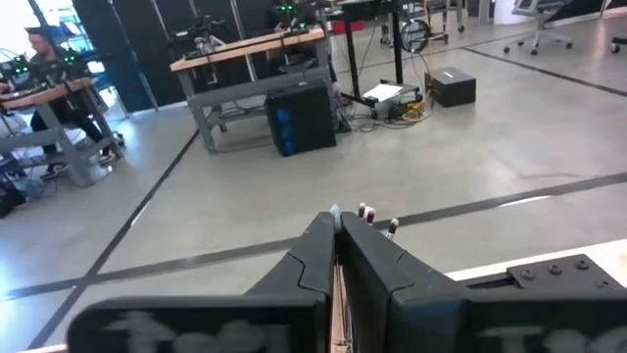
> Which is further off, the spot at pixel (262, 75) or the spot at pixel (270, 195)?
spot at pixel (262, 75)
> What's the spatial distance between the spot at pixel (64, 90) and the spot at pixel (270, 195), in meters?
2.09
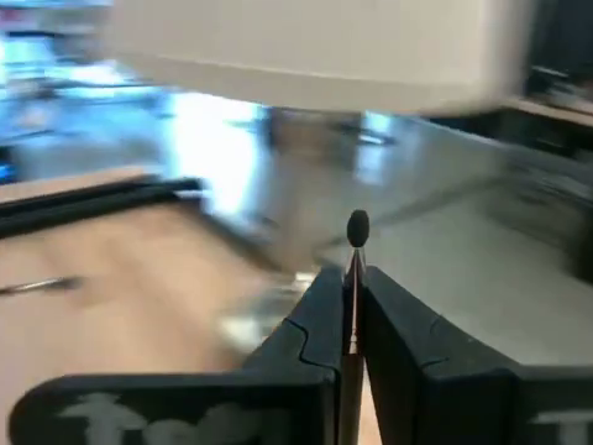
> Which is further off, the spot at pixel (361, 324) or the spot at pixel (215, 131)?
spot at pixel (215, 131)
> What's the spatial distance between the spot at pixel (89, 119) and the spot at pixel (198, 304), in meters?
3.88
